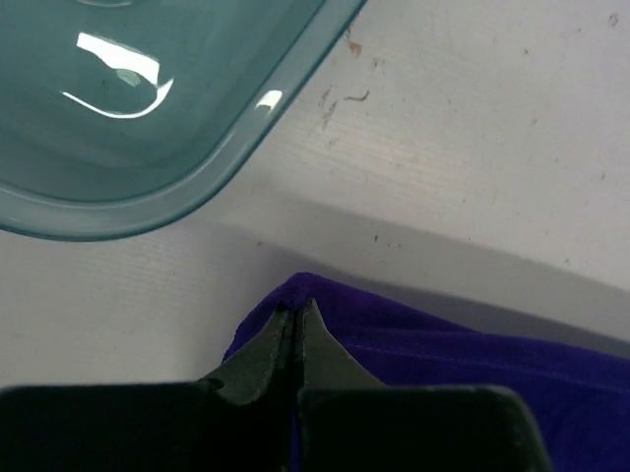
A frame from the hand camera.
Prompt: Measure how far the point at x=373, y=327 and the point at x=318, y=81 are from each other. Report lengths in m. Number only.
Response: 0.16

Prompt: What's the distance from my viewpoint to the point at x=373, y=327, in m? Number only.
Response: 0.24

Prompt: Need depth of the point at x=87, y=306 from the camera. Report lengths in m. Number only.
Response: 0.23

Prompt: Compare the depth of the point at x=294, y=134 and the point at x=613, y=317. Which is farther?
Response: point at x=613, y=317

